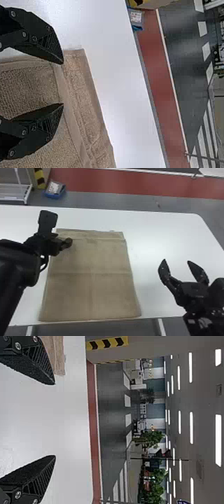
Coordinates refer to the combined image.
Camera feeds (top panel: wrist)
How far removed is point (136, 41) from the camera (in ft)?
6.386

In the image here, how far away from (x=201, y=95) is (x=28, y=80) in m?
5.375

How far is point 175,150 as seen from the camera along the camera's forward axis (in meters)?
2.609

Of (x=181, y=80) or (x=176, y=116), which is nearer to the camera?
(x=176, y=116)

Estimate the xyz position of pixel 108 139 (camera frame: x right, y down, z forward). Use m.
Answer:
(-0.005, 0.098, 0.267)

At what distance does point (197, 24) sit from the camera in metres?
5.261

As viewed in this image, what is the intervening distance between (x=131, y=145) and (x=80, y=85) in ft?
0.627

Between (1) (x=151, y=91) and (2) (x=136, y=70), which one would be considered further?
(1) (x=151, y=91)

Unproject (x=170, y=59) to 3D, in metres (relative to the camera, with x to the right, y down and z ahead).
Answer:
(1.123, -0.464, 2.866)

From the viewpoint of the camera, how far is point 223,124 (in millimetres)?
7444

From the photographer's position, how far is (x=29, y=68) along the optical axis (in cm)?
18.5

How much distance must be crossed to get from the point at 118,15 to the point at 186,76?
3.692 metres

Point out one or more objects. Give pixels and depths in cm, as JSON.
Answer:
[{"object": "towel", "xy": [87, 115], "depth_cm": 24.2}]

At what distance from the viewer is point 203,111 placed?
454.6 cm

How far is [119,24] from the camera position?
33.3cm

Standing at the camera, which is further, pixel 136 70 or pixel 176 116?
pixel 176 116

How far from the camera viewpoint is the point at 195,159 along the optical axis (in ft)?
11.477

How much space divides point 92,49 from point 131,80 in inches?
4.87
